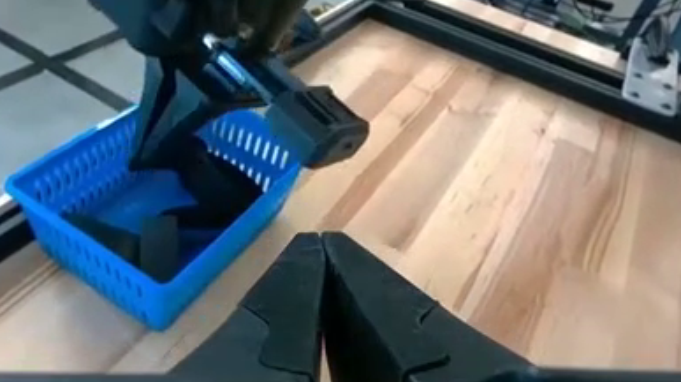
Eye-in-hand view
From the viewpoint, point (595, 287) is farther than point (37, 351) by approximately 14 centimetres.
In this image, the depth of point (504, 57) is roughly 64 centimetres.
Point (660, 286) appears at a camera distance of 43 centimetres.
